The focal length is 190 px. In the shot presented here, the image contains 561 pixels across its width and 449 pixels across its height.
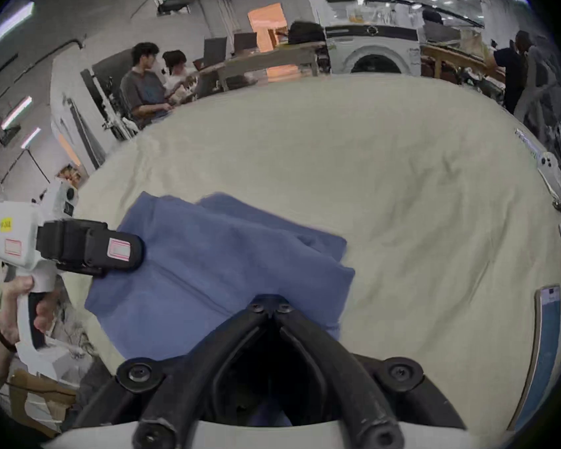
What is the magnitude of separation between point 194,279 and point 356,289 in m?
0.13

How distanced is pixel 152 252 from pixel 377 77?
0.90m

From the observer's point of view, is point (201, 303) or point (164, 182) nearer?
point (201, 303)

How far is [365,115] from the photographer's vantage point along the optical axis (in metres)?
0.29

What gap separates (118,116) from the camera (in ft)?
6.21

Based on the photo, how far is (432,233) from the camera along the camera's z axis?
0.436 ft

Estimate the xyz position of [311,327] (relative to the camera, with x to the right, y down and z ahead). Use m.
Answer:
(0.014, 0.045, 0.074)

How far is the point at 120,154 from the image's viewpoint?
635 millimetres

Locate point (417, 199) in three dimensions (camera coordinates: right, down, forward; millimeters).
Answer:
(140, -23, 158)

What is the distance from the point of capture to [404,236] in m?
0.14

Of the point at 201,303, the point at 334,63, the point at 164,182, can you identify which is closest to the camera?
the point at 201,303

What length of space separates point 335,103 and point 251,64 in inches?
38.21

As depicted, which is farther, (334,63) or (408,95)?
(334,63)

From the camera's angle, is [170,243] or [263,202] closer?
[170,243]

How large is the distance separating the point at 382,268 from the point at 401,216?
0.06m

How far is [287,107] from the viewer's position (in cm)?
40.2

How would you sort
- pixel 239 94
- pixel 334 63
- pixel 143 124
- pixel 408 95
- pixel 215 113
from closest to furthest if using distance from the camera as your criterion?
pixel 408 95 → pixel 215 113 → pixel 239 94 → pixel 334 63 → pixel 143 124

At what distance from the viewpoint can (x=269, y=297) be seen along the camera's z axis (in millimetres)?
102

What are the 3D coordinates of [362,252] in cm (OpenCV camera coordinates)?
(6.6, 2.3, 14.3)

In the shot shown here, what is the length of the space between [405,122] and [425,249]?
25.5 cm

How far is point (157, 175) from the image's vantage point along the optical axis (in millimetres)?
324

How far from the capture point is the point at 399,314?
10.7 centimetres

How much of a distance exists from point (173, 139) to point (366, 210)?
1.808 ft
